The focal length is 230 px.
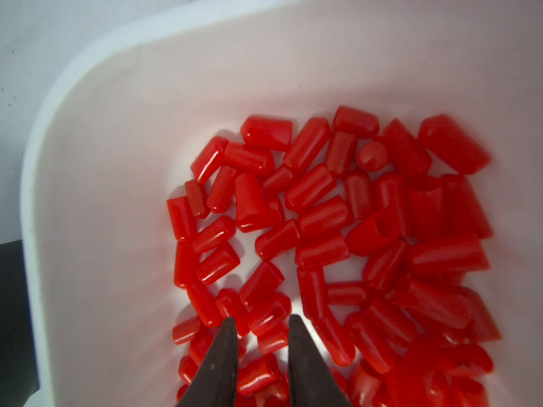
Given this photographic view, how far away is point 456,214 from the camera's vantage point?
0.290 feet

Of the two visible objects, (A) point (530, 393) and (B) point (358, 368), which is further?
(B) point (358, 368)

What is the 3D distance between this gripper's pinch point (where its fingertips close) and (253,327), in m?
0.022

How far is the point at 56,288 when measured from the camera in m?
0.073

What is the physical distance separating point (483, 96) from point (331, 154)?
0.048 metres

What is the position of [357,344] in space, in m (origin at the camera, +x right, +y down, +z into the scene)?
(0.038, 0.059, 0.106)

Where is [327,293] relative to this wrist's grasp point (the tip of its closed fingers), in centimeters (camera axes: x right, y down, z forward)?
(3.0, -1.0, 1.1)

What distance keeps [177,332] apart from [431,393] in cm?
11.9

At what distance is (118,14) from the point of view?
12.7 centimetres

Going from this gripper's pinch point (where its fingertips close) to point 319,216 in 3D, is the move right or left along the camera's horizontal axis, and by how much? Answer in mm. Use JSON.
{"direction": "right", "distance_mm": 25}

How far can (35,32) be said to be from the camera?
14.1 centimetres

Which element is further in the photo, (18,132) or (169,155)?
(18,132)

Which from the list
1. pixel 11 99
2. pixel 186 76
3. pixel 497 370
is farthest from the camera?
pixel 11 99

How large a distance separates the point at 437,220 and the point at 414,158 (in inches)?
0.92

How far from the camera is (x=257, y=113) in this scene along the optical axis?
0.103 m

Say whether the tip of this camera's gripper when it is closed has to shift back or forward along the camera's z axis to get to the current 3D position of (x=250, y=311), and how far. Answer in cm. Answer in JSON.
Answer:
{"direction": "forward", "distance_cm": 2.2}

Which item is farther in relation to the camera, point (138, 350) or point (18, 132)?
point (18, 132)

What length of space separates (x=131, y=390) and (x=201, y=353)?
0.105 feet

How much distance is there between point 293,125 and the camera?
10.6 centimetres

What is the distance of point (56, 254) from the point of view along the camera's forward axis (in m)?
0.073

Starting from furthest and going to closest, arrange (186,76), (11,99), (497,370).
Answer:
(11,99) > (497,370) > (186,76)

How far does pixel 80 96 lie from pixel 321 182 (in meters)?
0.088

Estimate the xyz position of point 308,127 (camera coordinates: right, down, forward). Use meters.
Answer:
(0.016, -0.031, 0.100)

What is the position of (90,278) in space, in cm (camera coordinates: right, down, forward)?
(-6.9, 2.6, 8.3)

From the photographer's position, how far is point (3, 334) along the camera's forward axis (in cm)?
11.1

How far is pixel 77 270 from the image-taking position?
0.259 feet

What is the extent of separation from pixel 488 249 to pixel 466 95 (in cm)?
5.3
